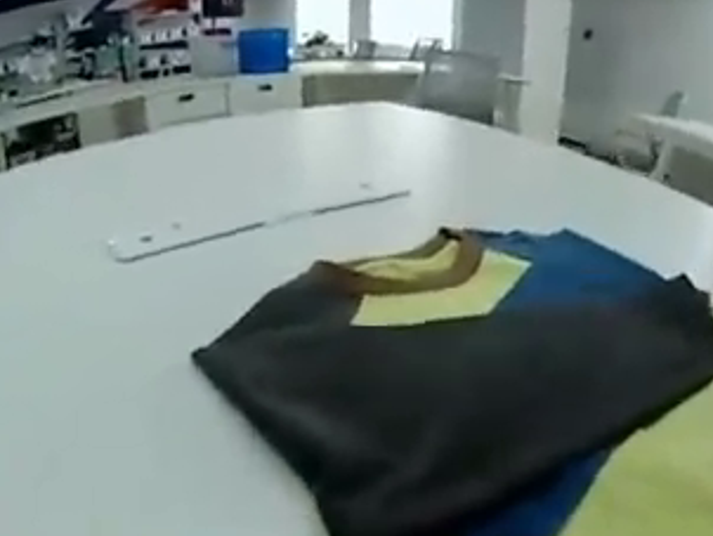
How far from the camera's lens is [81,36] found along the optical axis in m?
4.823

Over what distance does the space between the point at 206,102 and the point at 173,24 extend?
13.551 ft

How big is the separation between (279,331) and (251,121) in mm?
746

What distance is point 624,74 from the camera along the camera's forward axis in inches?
171.72

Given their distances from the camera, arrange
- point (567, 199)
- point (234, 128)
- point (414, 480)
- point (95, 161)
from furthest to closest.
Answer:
point (234, 128) > point (95, 161) > point (567, 199) > point (414, 480)

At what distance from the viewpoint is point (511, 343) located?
26.7 cm

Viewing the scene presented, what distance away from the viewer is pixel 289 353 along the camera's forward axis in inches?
9.90

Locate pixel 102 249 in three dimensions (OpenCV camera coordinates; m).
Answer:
(-0.220, -0.023, 0.396)

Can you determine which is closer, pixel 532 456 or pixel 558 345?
pixel 532 456

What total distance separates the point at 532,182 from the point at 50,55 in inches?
227.04

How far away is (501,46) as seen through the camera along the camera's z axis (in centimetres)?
416.9

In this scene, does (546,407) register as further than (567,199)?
No

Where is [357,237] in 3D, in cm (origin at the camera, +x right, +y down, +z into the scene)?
(0.1, -2.5, 41.1)

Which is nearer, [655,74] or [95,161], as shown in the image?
[95,161]

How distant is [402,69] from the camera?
3.072 metres

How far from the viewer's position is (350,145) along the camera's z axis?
2.389ft

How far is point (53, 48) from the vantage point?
4.766 metres

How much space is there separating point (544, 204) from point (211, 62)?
8.786ft

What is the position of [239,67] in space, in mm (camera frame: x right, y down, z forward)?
(-625, -1137, 2572)

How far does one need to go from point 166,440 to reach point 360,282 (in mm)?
164

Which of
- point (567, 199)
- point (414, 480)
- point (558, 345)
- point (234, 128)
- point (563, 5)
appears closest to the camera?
point (414, 480)

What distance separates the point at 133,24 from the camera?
4.979 m

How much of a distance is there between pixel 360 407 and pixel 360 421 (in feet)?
0.033
